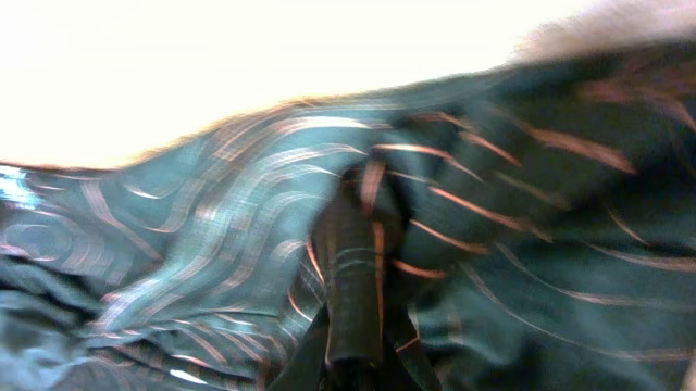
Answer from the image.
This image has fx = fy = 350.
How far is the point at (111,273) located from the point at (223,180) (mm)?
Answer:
Straight line: 110mm.
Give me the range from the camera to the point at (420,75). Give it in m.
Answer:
0.105m.
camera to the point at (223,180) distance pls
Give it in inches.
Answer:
About 5.5in.
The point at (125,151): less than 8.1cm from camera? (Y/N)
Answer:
N
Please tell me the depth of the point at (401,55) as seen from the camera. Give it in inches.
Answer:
Maybe 4.1in.
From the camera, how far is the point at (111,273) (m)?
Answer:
The depth is 0.193m.
